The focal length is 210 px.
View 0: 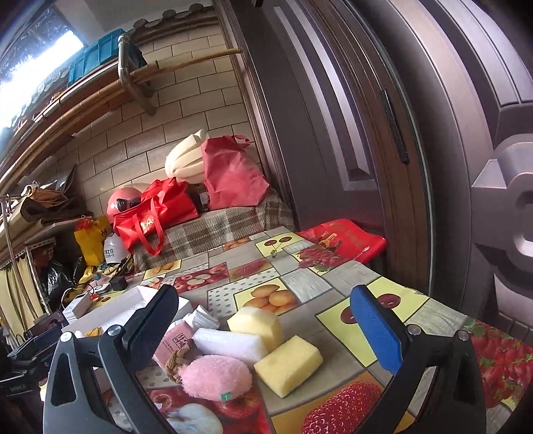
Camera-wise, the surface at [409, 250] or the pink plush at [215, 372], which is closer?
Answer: pink plush at [215, 372]
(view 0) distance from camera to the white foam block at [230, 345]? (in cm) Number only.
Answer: 18.8
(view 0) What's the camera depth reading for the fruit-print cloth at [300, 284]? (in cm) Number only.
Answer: 35.4
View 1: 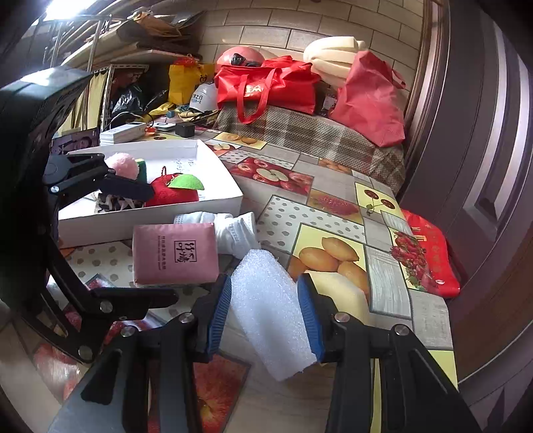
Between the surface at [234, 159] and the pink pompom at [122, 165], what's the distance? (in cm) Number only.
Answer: 30.0
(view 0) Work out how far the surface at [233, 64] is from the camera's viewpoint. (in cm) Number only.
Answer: 91.4
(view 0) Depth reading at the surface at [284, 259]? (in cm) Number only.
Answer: 47.9
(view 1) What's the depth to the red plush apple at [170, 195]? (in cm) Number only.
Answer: 19.5
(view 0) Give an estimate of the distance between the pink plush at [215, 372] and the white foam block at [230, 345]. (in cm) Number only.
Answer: 3.9
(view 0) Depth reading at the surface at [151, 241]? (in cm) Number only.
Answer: 78.6
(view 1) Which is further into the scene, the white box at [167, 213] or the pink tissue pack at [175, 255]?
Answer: white box
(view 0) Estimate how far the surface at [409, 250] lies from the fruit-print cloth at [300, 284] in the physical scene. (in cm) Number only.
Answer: 23.6
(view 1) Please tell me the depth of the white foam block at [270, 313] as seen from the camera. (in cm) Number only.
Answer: 11.1
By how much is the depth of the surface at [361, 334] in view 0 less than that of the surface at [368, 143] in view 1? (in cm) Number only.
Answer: 36.5
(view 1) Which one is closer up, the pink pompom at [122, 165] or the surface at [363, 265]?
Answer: pink pompom at [122, 165]
